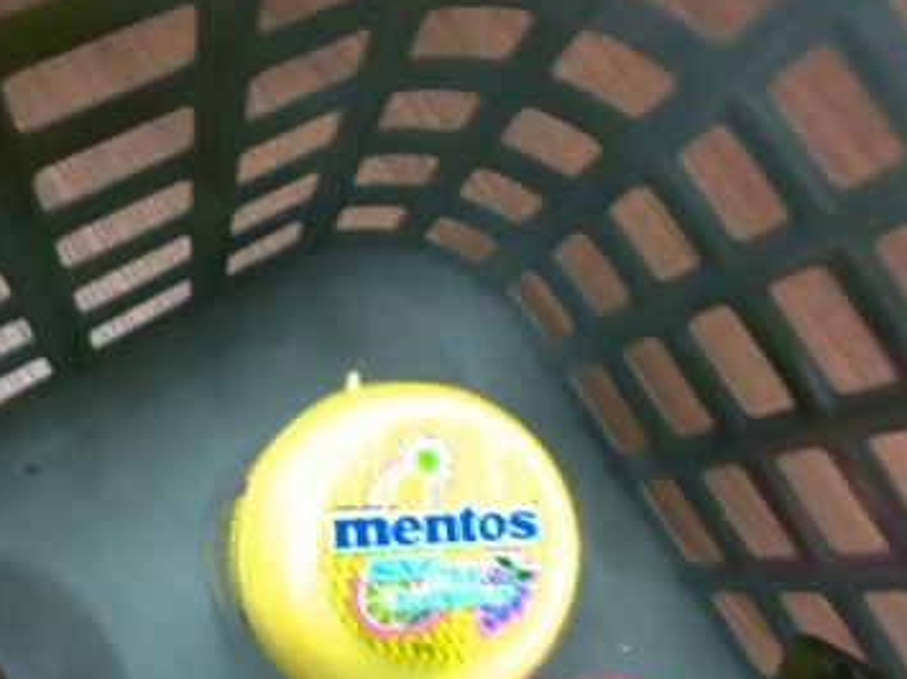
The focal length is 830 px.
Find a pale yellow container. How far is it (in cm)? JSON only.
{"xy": [404, 529], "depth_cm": 12.7}
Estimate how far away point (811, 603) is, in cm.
19.4
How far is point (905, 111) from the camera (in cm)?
12.4
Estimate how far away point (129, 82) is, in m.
0.11
